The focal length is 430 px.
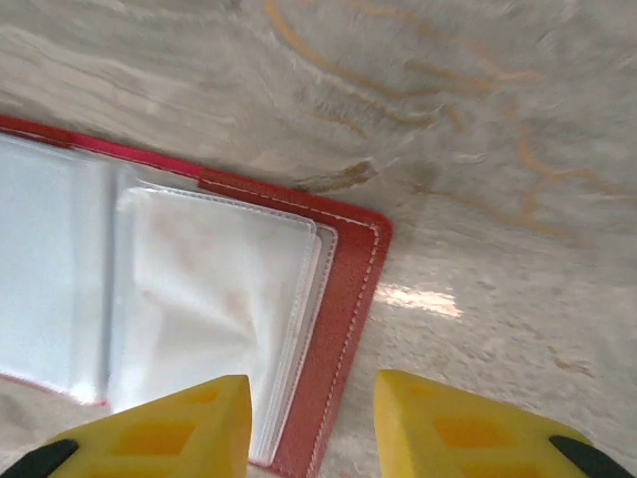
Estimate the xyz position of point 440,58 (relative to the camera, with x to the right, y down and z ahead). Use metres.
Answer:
(0.030, -0.045, 0.107)

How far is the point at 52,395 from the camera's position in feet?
0.573

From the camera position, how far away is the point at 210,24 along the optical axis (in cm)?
11.3

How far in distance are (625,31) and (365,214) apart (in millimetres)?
74

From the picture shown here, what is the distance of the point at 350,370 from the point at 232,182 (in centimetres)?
7.2

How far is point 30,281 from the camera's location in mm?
144

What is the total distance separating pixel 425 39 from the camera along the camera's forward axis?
0.349 ft

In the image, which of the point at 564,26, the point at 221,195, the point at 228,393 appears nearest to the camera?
the point at 228,393

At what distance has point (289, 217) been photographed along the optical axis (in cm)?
12.5

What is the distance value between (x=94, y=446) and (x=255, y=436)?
0.098 metres

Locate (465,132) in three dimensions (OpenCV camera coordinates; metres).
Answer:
(0.038, -0.028, 0.113)

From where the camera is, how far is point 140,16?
11.5cm

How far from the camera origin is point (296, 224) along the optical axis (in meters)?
0.125

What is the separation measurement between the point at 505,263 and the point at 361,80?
0.065m

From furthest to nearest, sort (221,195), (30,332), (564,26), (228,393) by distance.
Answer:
(30,332) → (221,195) → (564,26) → (228,393)

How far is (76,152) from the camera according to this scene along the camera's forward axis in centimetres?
13.0

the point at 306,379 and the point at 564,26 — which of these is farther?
the point at 306,379

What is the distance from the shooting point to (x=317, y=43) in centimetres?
11.1

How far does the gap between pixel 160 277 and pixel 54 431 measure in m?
0.106

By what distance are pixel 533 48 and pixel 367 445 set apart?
0.443 feet

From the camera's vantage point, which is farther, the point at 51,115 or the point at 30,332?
the point at 30,332

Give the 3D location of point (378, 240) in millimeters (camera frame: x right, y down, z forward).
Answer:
(17, 0, 126)
